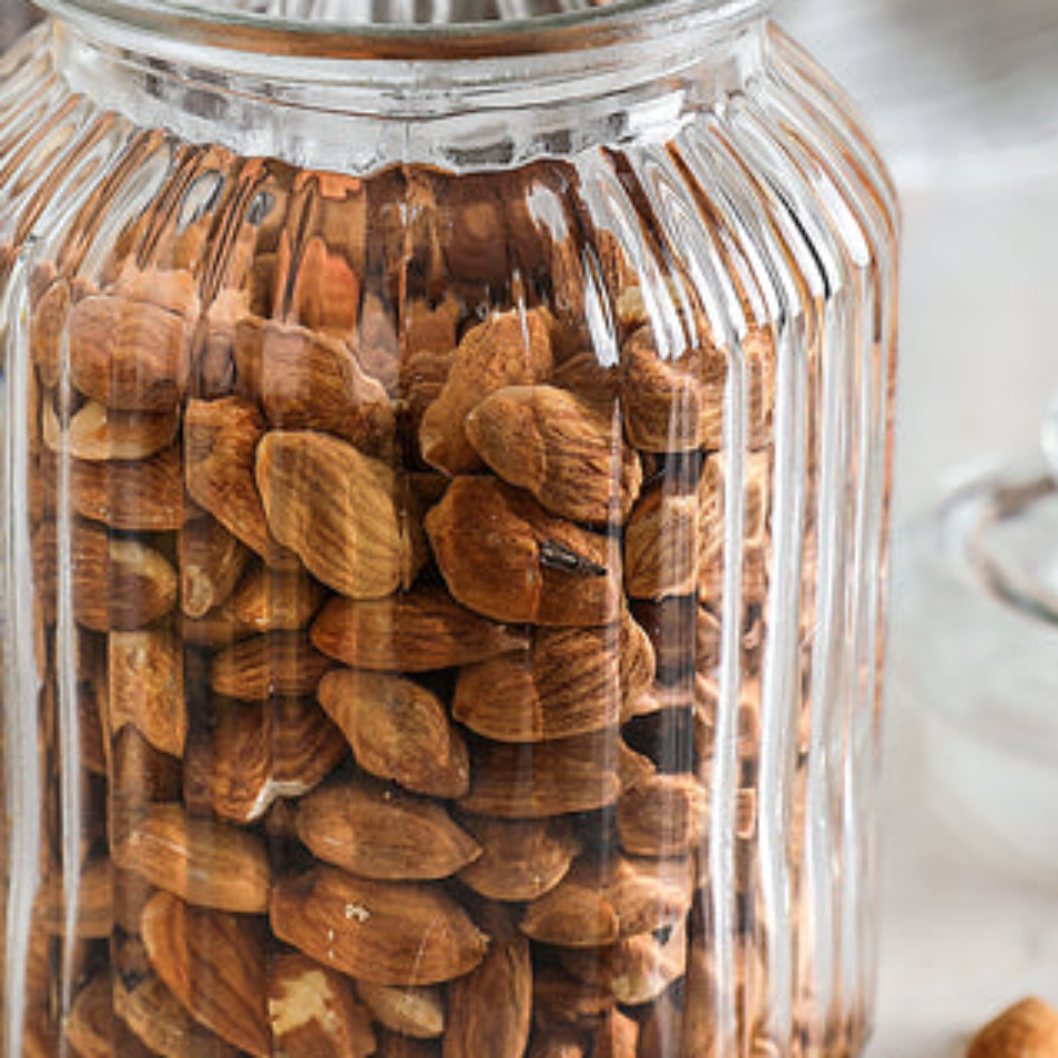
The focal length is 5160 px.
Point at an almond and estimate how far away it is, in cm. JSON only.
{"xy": [377, 926], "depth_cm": 56.5}
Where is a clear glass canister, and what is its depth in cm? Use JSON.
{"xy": [410, 533], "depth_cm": 55.5}
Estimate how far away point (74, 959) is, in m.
0.592
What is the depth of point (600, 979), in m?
0.573
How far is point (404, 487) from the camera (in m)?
0.554
